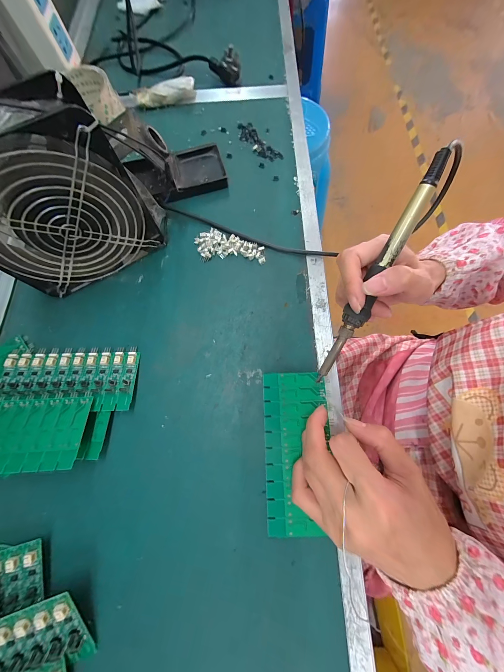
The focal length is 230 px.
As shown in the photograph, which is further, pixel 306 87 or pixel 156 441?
pixel 306 87

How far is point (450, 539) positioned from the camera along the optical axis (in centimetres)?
15.4

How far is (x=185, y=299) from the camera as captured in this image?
0.281 m

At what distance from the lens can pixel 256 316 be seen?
0.889ft

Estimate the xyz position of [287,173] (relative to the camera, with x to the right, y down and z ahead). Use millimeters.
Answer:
(51, -228, 330)

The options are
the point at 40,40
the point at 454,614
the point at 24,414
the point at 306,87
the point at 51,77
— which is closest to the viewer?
the point at 454,614

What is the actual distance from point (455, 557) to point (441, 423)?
0.129 meters

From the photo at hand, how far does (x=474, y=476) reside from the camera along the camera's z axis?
20.0 centimetres

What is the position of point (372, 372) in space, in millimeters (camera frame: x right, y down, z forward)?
(215, 65, 417)

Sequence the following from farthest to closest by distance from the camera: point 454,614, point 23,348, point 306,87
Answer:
point 306,87 → point 23,348 → point 454,614

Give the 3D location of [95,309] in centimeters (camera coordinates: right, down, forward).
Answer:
(-18.8, -3.2, 28.1)

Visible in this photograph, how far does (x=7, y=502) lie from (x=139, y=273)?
0.264 metres

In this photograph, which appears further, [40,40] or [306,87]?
[306,87]

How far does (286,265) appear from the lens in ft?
0.942

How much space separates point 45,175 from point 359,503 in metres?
0.327

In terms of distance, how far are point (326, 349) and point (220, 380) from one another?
0.387ft

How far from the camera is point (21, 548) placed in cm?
20.1

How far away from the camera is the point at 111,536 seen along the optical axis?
8.25 inches

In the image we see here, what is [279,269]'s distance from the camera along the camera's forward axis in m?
0.287

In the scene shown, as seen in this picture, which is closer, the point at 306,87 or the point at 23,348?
the point at 23,348

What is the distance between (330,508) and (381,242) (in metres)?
0.208

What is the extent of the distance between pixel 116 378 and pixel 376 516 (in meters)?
0.250

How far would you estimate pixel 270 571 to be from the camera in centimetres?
20.3
